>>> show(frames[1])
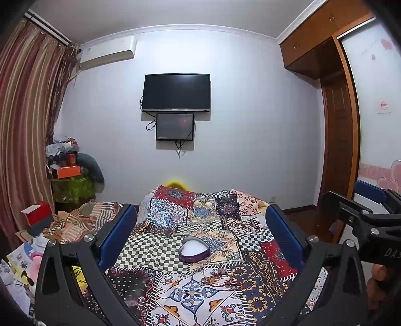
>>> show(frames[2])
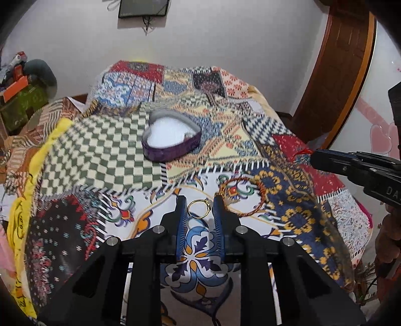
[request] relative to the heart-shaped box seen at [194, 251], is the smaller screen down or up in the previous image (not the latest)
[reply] Up.
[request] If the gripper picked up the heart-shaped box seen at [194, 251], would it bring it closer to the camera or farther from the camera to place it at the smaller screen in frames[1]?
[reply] Farther.
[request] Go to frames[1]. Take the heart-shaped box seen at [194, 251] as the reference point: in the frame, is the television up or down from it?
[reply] Up.
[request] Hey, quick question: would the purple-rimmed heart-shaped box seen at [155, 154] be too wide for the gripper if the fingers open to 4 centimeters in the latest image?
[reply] Yes.
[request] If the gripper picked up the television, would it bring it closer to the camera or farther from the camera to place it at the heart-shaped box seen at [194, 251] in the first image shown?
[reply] Closer.
